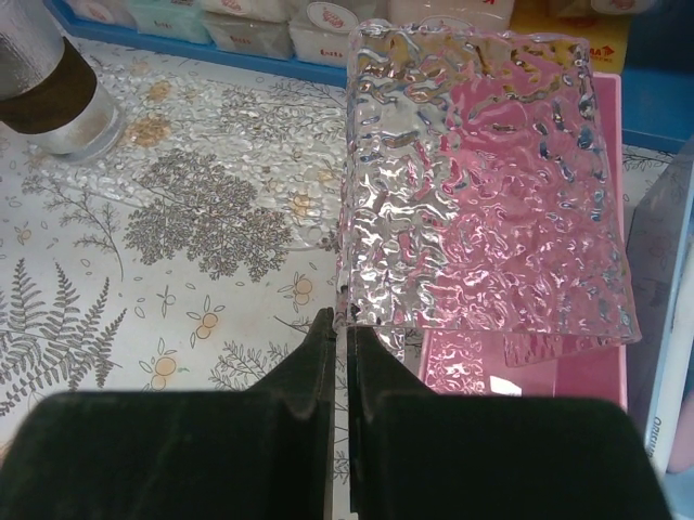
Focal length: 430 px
1. Work out how far the spot at pixel (194, 163) is from the camera's viewpoint. [inches] A rough figure will do. Format: JSON
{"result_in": 12}
2. For the spot at pixel (517, 259) and the spot at pixel (223, 348), whose distance to the camera is larger? Format: JSON
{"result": "spot at pixel (223, 348)"}
3. Estimate how far from the lens the spot at pixel (411, 113) is. [inches] A rough figure will do. Format: JSON
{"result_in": 5}
4. Could you tell me how far apart the spot at pixel (431, 44) and the spot at pixel (411, 113) really are (inches)? A rough figure will do. Format: JSON
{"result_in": 1}
5. How far is it from the spot at pixel (223, 348) over to the spot at pixel (194, 163) (inches)? A rough figure will do. Format: JSON
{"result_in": 5}
6. Judging from the image, how far is the spot at pixel (517, 259) from the spot at pixel (325, 168) (inches)? A rough figure will do. Format: JSON
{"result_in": 8}
7. How far away from the viewer does the spot at pixel (325, 168) sit (inches)? A rough figure will do. Format: JSON
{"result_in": 11}
8. Work out how far the spot at pixel (431, 44) is from the camera's viewpoint. [inches] A rough figure will do. Format: JSON
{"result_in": 5}
